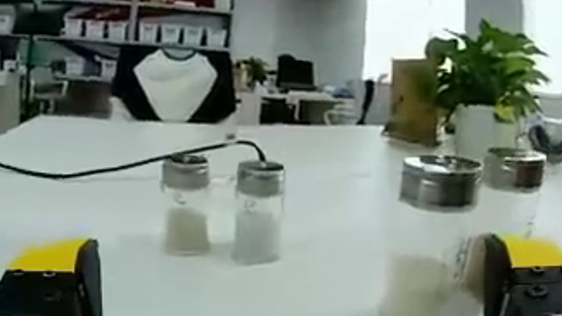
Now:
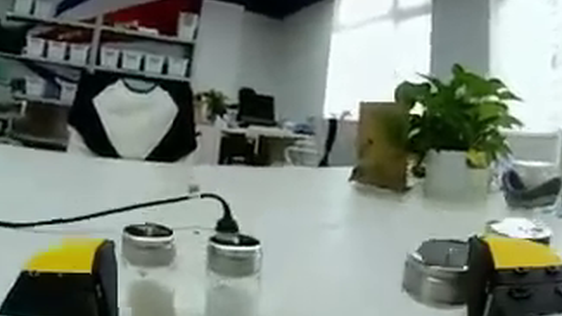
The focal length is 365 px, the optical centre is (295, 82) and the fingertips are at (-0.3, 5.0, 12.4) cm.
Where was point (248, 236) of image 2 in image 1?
[274, 163]
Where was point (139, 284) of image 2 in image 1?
[175, 211]
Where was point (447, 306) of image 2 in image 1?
[438, 208]
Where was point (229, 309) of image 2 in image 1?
[255, 234]
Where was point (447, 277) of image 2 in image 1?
[440, 179]
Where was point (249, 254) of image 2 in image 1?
[274, 176]
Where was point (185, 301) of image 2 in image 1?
[217, 228]
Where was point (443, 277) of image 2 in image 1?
[437, 179]
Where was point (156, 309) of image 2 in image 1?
[190, 234]
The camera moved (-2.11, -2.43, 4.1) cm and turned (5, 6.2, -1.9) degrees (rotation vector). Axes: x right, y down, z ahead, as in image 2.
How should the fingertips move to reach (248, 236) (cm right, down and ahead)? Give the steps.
Same point in image 1: (274, 163)
Lens distortion: too large to triangulate
Depth by eye ≈ 28.1 cm
Right of the camera ≈ -3.8 cm
Down from the camera ≈ 12.8 cm
Offset = (right, down, depth) - fingertips = (-3.8, 12.8, 28.1) - (-0.3, 5.0, 12.4) = (-3.5, 7.8, 15.7) cm
Between the fingers? no
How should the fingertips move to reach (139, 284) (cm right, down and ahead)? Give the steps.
Same point in image 1: (175, 211)
Lens distortion: too large to triangulate
Depth by eye ≈ 23.3 cm
Right of the camera ≈ -12.1 cm
Down from the camera ≈ 15.6 cm
Offset = (right, down, depth) - fingertips = (-12.1, 15.6, 23.3) - (-0.3, 5.0, 12.4) = (-11.8, 10.6, 10.9) cm
Between the fingers? no
